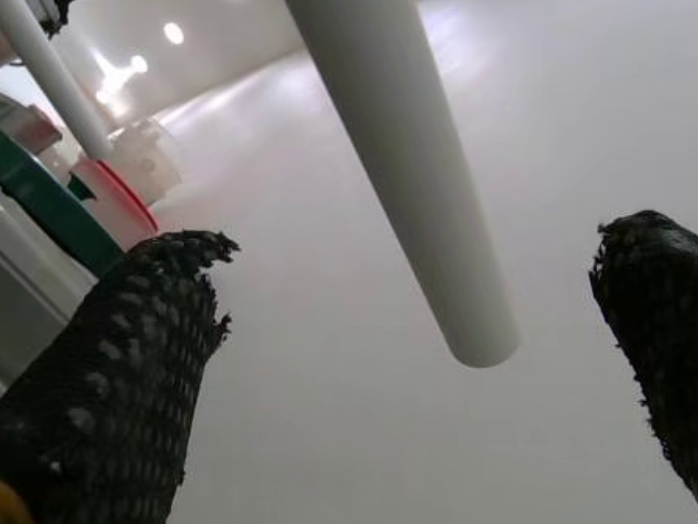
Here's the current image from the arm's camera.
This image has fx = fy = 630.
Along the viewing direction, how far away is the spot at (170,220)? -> 92.2 centimeters
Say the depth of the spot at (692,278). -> 7.9 centimeters
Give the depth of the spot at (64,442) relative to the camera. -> 6.3 centimeters
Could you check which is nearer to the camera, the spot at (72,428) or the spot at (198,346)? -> the spot at (72,428)
